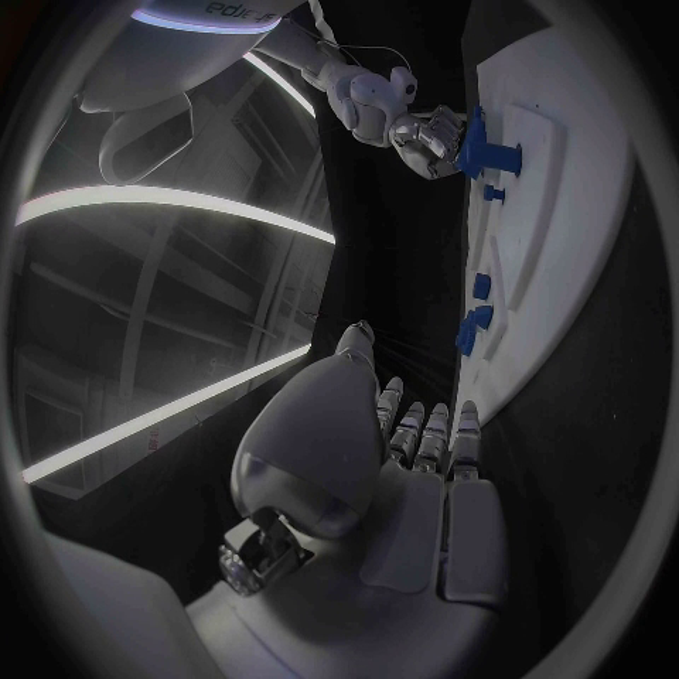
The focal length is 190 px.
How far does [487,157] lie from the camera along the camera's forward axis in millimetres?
83
